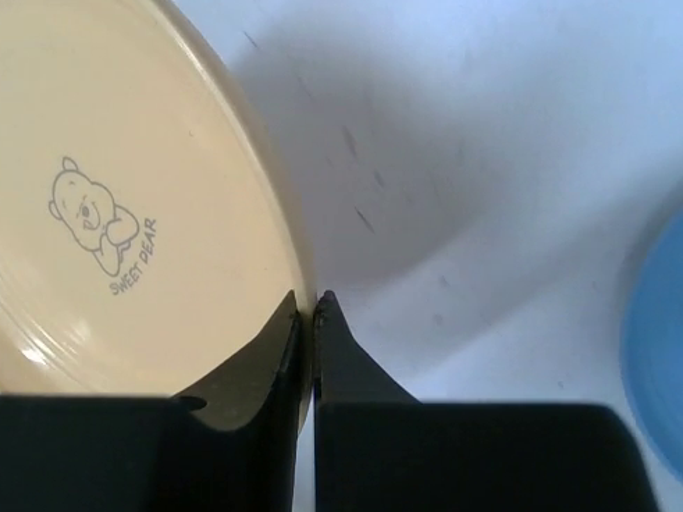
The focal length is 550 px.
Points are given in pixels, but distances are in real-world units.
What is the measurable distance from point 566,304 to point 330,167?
143 mm

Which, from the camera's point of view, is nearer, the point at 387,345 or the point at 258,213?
the point at 258,213

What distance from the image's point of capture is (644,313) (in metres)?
0.26

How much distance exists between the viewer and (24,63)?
16.9 cm

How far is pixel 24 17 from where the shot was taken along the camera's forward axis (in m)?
0.16

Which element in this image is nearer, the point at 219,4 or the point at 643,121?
the point at 643,121

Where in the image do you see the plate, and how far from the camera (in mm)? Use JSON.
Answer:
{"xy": [59, 169], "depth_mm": 182}

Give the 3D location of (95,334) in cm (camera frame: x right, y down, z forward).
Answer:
(-9.5, 3.0, 20.8)

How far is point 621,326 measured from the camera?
0.895ft

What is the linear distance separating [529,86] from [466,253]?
0.09 metres

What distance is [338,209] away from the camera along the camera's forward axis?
30.4cm

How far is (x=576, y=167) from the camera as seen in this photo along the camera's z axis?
10.32 inches

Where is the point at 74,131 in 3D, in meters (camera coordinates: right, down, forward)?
(-0.086, -0.040, 0.173)

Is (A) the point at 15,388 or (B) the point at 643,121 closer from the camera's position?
(A) the point at 15,388

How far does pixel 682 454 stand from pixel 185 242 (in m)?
0.25

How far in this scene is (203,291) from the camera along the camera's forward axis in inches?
6.91

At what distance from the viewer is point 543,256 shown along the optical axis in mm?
277

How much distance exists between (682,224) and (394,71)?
15.3 cm
